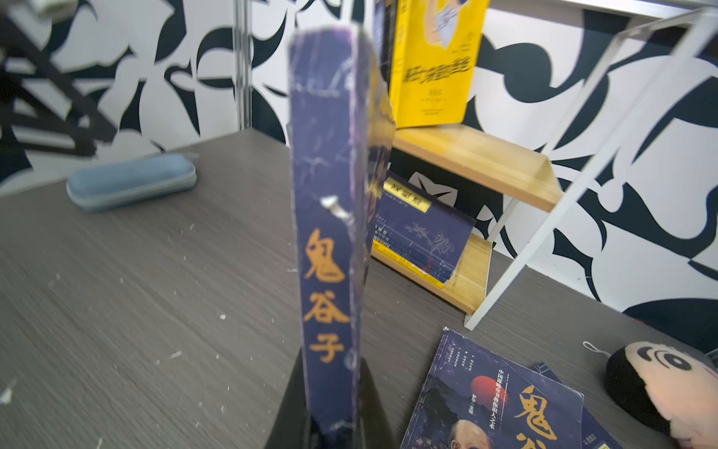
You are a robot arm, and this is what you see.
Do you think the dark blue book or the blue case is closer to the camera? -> dark blue book
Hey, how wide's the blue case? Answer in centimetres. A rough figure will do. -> 8
